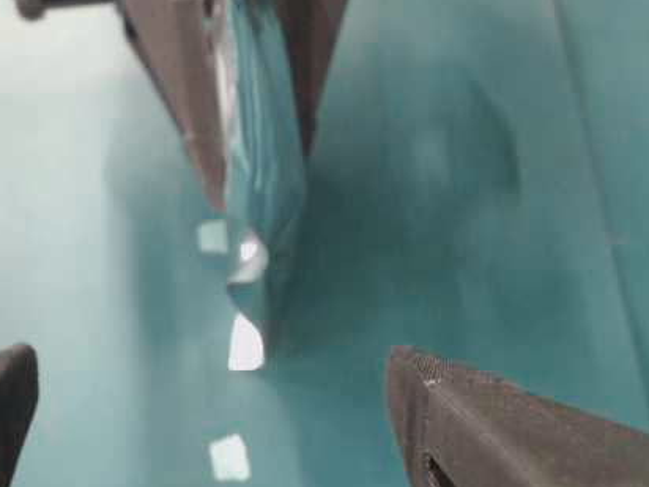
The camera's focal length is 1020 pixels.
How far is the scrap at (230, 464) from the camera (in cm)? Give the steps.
True span ≈ 1.0 cm
Edge pixels: (225, 437), (234, 482)
Span in the image = √((234 − 225)² + (482 − 437)²) = 46 px
Distance from the camera = focal length × true span ÷ span in the image = 1020 × 1.0 ÷ 46 = 22.2 cm
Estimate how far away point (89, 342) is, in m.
0.24
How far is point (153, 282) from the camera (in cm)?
24.3
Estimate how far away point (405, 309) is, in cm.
23.9
